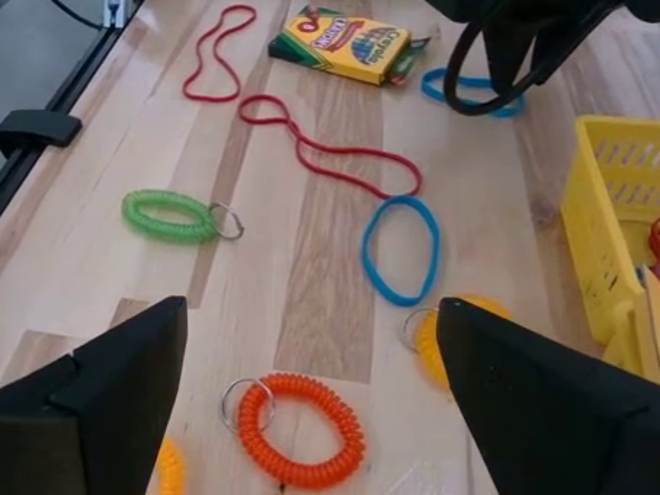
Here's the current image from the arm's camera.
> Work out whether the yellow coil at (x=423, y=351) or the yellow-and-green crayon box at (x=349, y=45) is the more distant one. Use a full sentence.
Between the yellow coil at (x=423, y=351) and the yellow-and-green crayon box at (x=349, y=45), the object deeper in the scene is the yellow-and-green crayon box.
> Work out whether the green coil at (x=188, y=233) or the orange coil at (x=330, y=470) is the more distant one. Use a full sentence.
Between the green coil at (x=188, y=233) and the orange coil at (x=330, y=470), the object deeper in the scene is the green coil.
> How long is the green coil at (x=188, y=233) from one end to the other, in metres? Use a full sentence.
The estimated length of the green coil at (x=188, y=233) is 0.061 metres.
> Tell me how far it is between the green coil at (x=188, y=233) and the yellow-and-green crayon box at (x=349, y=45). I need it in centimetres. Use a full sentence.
A string stretched from the green coil at (x=188, y=233) to the yellow-and-green crayon box at (x=349, y=45) would measure 20.6 centimetres.
